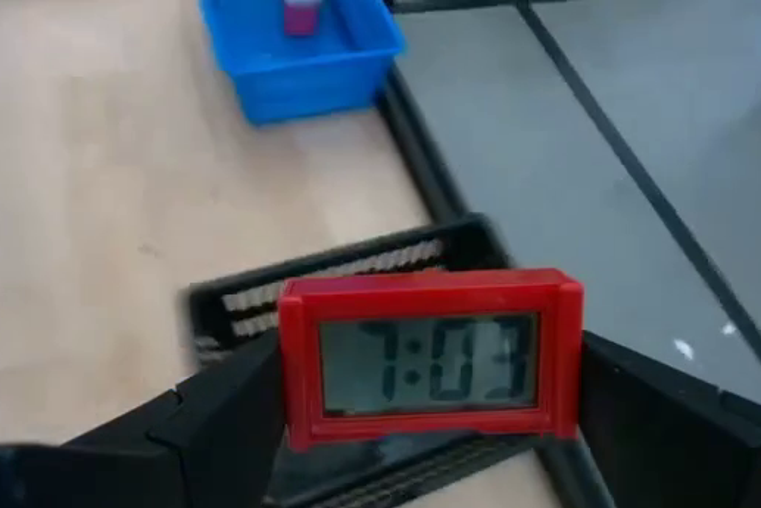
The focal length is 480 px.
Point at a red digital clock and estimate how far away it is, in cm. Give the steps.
Location: (426, 351)
Edge pixels: (284, 365), (579, 350)
Size in pixels = sqrt((579 - 284)^2 + (365 - 350)^2) = 295 px
Actual size: about 5.7 cm
Distance = focal length * actual size / size in pixels = 480 * 5.7 / 295 = 9.3 cm
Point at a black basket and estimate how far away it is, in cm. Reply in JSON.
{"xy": [340, 483], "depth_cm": 20.3}
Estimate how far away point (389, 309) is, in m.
0.091
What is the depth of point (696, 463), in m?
0.067
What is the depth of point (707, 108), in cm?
163.4
